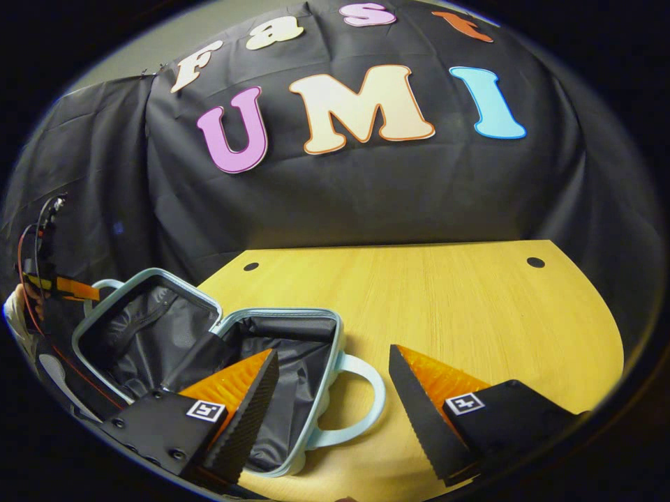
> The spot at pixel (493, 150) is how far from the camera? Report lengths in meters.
Estimated at 0.456m.
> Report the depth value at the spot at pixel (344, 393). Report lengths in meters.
Maybe 0.274m.
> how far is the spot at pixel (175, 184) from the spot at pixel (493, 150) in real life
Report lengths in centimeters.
I get 110.6cm.
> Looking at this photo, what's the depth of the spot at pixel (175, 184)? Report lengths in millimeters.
Roughly 683mm from the viewpoint.
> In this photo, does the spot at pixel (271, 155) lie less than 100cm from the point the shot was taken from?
yes
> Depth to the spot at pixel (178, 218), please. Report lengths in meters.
Estimated at 0.759m.
